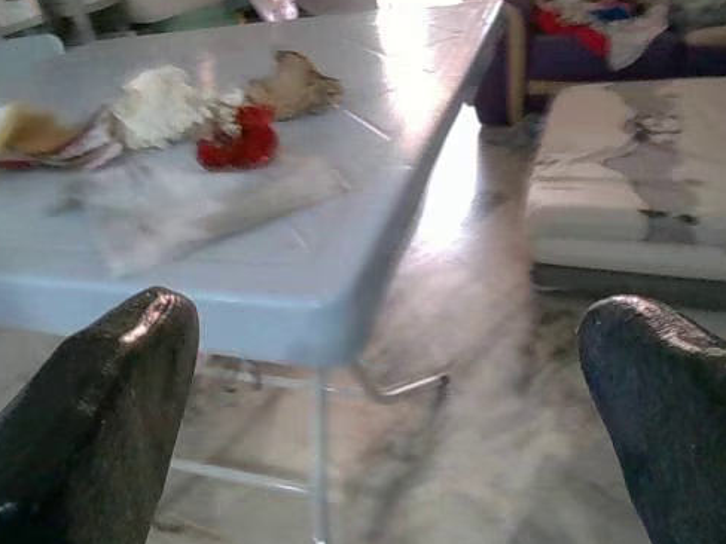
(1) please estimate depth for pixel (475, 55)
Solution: 62.5 centimeters
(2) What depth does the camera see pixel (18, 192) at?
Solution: 45.6 centimeters
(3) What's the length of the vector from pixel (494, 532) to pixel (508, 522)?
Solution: 2.9 centimeters
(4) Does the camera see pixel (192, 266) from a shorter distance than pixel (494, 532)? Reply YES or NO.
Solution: YES
